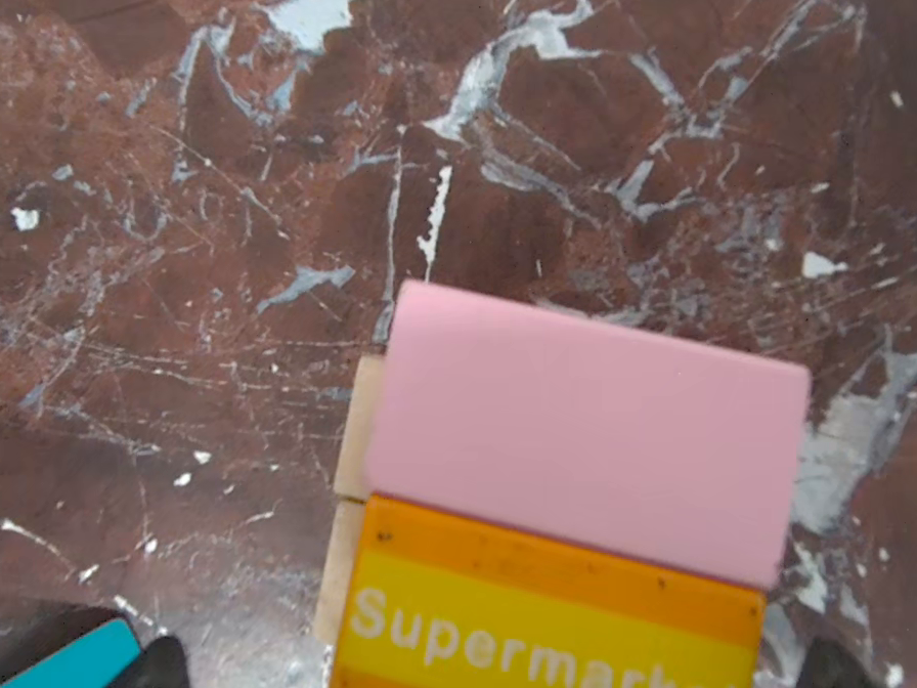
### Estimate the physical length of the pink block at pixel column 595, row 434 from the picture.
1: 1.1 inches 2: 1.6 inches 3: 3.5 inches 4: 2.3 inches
4

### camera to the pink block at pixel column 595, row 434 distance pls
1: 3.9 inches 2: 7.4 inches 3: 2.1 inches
1

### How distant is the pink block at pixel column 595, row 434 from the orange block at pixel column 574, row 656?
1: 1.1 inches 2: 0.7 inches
1

